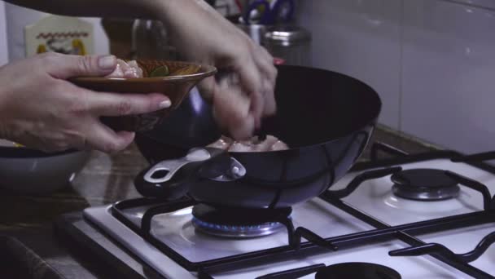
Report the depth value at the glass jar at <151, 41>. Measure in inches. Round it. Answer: 85 in
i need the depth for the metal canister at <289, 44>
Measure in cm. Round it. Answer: 212 cm
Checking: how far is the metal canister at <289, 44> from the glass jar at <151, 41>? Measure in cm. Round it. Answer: 23 cm
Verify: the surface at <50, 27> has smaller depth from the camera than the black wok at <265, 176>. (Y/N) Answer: N
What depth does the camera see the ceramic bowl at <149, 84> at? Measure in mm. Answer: 1341 mm
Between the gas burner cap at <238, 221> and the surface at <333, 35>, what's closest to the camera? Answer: the gas burner cap at <238, 221>
